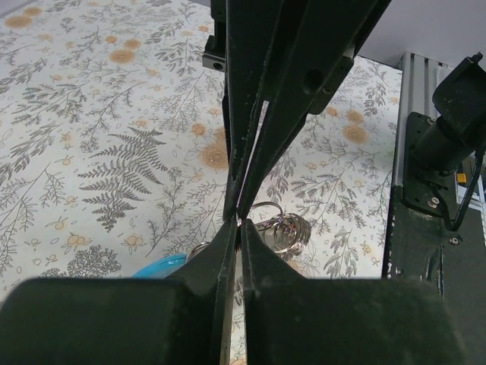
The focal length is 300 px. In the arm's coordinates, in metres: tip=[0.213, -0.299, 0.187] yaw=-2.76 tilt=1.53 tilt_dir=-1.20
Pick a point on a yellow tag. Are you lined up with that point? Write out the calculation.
Yellow tag: pixel (461, 176)
Going straight down, the gripper lands at: (217, 312)
Error right in the picture ≈ 0.353 m
Error up in the picture ≈ 0.199 m
Picture right, in the arm's axes = (cos(yaw), sin(yaw)) = (cos(-2.76), sin(-2.76)) = (-0.928, -0.372)
Picture up, in the arm's axes = (-sin(yaw), cos(yaw)) = (0.372, -0.928)
Move = error right × picture right + error up × picture up = 0.353 × (-0.928, -0.372) + 0.199 × (0.372, -0.928) = (-0.254, -0.316) m
Goal = tip + move = (0.213, -0.299) + (-0.254, -0.316) = (-0.041, -0.615) m
Distance to move = √((-0.254)² + (-0.316)²) = 0.405 m
Lined up (within 0.02 m)? 0.405 ≥ 0.02, so no
